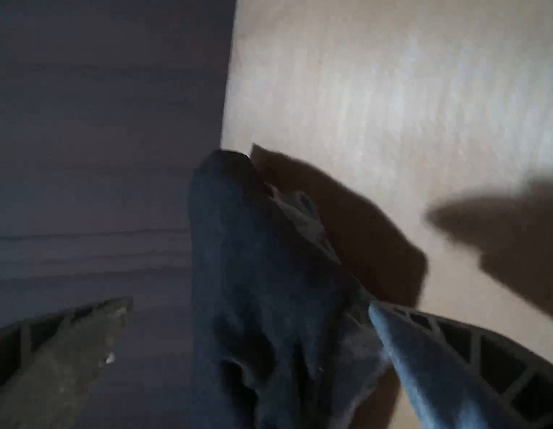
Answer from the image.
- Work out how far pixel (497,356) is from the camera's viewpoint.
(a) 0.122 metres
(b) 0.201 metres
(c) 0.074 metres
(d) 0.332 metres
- c
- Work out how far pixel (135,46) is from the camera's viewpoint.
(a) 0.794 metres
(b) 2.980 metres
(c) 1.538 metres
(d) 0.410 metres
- a
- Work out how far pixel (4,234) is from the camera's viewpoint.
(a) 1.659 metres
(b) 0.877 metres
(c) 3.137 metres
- b
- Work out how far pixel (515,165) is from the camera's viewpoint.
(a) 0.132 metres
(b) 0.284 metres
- a
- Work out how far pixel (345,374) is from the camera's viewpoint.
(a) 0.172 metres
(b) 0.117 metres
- a
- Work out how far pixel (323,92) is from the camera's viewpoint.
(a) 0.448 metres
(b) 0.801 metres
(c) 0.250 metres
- c
